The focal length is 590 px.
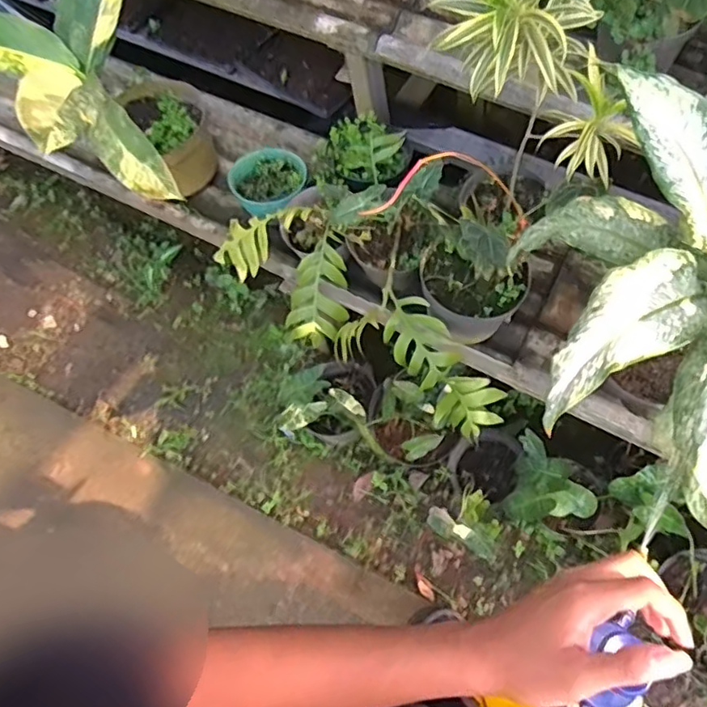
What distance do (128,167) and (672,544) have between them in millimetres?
1318

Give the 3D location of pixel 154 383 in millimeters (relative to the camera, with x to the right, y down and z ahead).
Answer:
(-524, 74, 1708)

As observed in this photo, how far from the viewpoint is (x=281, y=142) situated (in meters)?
1.377

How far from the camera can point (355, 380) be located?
146.8cm

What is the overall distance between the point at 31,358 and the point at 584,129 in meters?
1.609

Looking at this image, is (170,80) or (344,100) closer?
(344,100)

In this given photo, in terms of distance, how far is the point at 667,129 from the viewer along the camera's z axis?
0.541m

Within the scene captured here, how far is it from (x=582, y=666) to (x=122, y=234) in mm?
1871

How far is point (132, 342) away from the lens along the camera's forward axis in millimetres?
1787

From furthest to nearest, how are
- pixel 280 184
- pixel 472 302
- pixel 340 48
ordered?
pixel 280 184 > pixel 340 48 > pixel 472 302

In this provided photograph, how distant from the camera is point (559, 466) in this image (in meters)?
1.174

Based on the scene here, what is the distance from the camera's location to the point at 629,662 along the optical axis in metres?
0.333

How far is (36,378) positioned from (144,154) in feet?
2.978

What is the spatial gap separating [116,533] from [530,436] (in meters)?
1.023

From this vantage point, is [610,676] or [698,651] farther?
[698,651]

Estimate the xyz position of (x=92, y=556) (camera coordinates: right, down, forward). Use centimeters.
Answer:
(-60.4, 47.5, 155.6)

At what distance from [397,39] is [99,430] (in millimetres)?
1211

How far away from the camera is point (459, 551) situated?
1.410m

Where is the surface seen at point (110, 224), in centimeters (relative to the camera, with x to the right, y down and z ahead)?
(-73.8, -40.9, 193.9)

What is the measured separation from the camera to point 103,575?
153.0 centimetres

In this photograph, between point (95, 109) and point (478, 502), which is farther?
point (478, 502)

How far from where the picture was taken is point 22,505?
161.5cm

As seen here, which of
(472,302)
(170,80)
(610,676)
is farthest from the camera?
(170,80)
